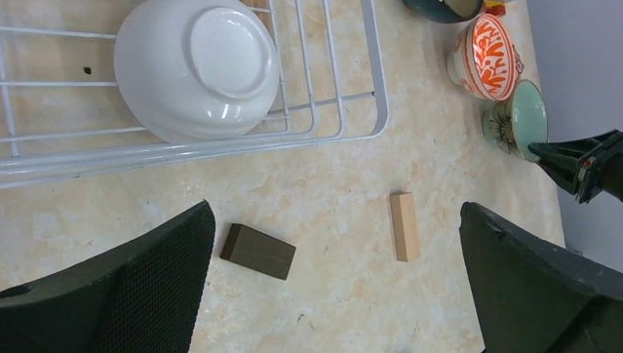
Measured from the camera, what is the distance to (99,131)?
28.8cm

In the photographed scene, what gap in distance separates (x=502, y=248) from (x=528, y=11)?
0.863 meters

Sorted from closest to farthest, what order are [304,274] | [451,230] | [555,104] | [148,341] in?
[148,341] → [304,274] → [451,230] → [555,104]

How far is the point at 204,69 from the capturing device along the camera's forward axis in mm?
255

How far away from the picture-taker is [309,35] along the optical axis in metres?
0.410

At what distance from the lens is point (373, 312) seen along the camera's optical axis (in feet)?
1.473

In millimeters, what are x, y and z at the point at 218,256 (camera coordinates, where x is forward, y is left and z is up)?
(340, 72, -63)

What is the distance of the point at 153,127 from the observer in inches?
10.75

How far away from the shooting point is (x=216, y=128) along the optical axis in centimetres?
27.2

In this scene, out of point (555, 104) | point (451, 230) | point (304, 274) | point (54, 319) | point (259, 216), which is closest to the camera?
point (54, 319)

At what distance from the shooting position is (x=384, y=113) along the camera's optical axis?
0.302m

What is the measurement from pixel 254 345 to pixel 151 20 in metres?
0.260

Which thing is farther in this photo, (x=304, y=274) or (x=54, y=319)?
(x=304, y=274)

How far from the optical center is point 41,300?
6.9 cm

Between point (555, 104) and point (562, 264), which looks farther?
point (555, 104)

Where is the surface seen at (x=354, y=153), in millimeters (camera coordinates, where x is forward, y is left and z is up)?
(442, -46, 24)

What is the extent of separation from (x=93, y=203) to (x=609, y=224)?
0.934 metres

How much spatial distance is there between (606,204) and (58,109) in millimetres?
895

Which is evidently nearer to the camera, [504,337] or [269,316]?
[504,337]

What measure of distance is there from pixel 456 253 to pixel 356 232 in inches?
7.51

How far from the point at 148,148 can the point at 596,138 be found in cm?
59.1

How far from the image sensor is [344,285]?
0.423 metres

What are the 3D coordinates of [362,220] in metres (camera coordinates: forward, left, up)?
(0.444, -0.054, -0.046)
